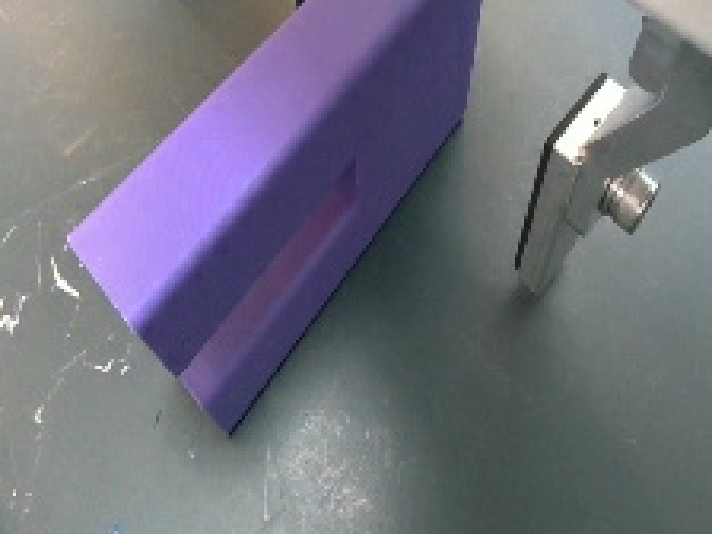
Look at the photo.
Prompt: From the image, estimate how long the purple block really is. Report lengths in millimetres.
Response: 98

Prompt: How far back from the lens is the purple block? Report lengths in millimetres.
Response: 85

